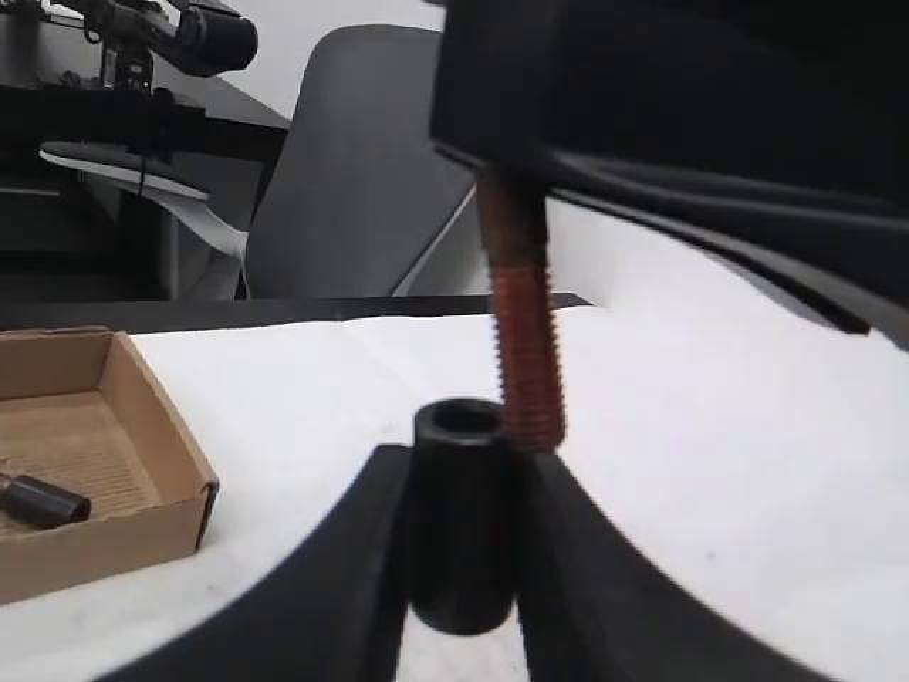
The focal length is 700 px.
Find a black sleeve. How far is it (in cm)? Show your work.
Pixel: (463, 540)
Edges: (456, 635), (468, 400)
Apparent size = sqrt((468 - 456)^2 + (635 - 400)^2) = 235 px
Actual size: about 3.6 cm
Depth = focal length * actual size / apparent size = 700 * 3.6 / 235 = 10.7 cm
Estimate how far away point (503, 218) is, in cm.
9.5
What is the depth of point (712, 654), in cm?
6.3
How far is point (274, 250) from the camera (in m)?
1.175
